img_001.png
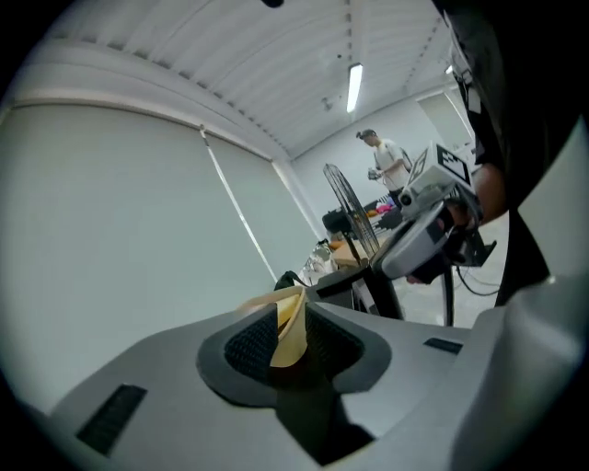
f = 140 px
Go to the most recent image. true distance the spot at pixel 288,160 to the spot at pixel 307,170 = 1.8 feet
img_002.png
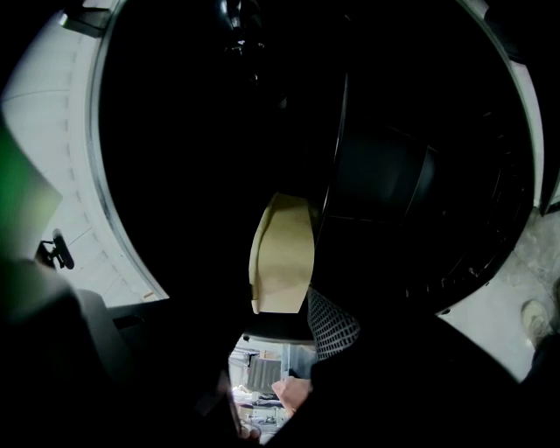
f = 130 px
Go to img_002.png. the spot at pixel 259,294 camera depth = 0.3 feet
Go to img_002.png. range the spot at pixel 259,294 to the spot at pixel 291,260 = 0.1 feet
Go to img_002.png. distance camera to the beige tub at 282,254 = 0.3 feet
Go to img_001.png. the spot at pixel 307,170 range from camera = 11.2 feet
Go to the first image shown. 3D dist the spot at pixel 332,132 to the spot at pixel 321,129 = 0.9 feet
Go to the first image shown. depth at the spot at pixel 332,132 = 9.6 feet
